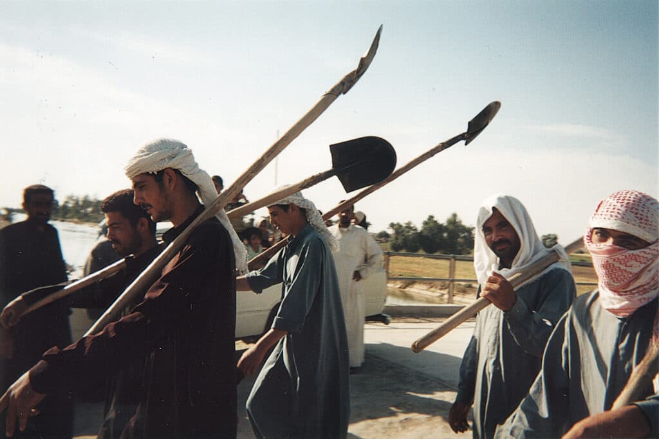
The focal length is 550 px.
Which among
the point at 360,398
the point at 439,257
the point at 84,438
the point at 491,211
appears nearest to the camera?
the point at 491,211

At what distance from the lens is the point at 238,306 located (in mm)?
5871

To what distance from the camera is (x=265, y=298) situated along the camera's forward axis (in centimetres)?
603

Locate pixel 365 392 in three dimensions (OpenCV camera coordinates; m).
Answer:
(0.36, 1.70, 5.43)

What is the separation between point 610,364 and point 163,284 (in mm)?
1460

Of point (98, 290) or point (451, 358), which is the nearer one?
point (98, 290)

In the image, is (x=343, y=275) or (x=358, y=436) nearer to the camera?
(x=358, y=436)

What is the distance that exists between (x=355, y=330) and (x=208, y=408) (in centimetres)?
449

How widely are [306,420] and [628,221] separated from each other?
1.85 m

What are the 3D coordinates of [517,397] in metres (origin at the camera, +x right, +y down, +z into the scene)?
(0.81, 0.77, 2.39)

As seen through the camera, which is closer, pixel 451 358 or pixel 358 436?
pixel 358 436

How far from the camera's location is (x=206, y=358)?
1.93m

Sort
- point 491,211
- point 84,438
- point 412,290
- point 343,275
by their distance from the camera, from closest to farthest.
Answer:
point 491,211 → point 84,438 → point 343,275 → point 412,290

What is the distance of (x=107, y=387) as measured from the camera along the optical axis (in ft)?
6.73

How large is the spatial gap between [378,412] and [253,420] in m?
2.17

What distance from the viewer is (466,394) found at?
273 cm

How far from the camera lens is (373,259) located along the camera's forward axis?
21.3 ft

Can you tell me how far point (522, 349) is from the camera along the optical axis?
2350 millimetres

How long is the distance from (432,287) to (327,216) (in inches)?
566

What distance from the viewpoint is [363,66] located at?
92.1 inches

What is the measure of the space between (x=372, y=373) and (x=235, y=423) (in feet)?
14.1

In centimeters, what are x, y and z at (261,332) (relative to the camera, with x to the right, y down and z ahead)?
(-74, 124, 605)

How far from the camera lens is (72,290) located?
2.63 metres
